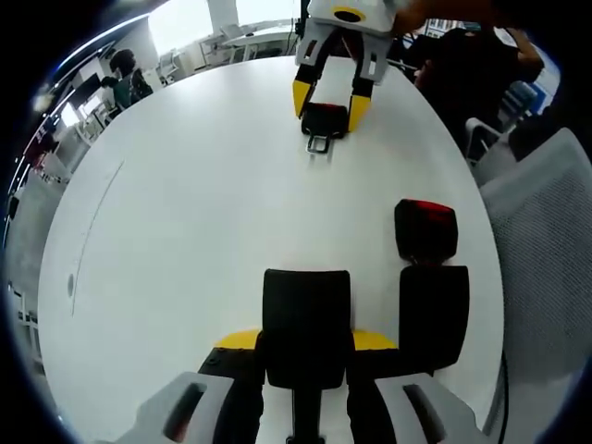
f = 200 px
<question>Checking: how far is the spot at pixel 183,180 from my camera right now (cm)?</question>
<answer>18.5</answer>
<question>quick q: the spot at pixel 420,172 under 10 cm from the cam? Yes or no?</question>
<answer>no</answer>
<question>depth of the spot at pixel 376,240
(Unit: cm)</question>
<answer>14.7</answer>
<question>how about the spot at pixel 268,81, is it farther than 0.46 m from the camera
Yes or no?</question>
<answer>no</answer>
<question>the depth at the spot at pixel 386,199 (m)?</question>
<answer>0.163</answer>
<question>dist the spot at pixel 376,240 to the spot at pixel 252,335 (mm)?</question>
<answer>112</answer>
